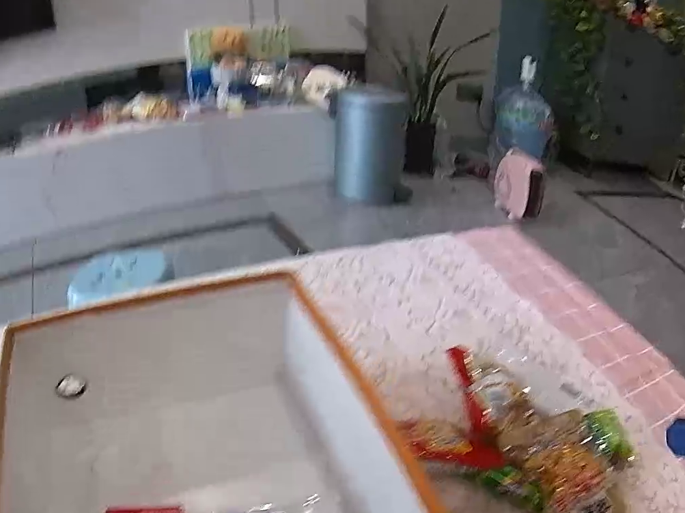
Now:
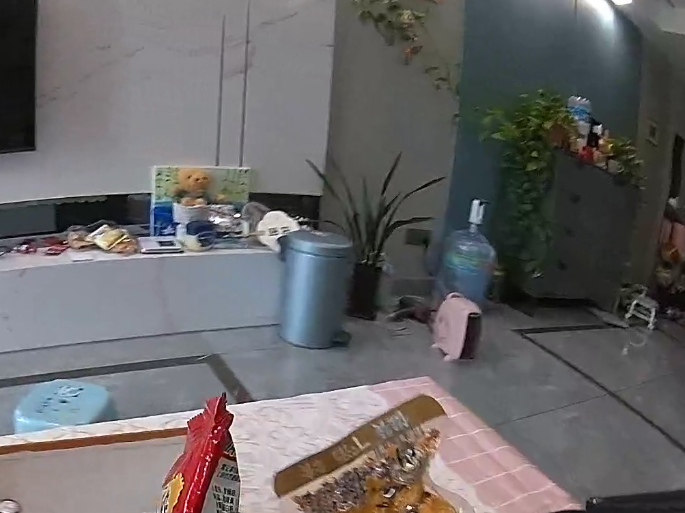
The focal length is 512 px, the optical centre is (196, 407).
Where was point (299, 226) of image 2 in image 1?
[347, 81]
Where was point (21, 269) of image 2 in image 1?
[57, 148]
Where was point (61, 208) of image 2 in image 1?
[90, 90]
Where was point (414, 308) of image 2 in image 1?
[472, 164]
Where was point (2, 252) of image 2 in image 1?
[35, 135]
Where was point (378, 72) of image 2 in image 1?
out of view
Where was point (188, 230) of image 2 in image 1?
[230, 92]
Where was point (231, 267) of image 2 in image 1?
[279, 125]
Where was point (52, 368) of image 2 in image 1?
[103, 243]
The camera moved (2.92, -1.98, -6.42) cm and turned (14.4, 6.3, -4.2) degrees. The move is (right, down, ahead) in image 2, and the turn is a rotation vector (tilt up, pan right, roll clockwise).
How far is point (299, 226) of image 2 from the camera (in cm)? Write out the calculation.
Same point in image 1: (347, 81)
Lens distortion: too large to triangulate
Depth ≈ 185.4 cm
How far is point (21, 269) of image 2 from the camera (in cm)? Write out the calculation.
Same point in image 1: (57, 148)
Lens distortion: too large to triangulate
Depth ≈ 159.5 cm
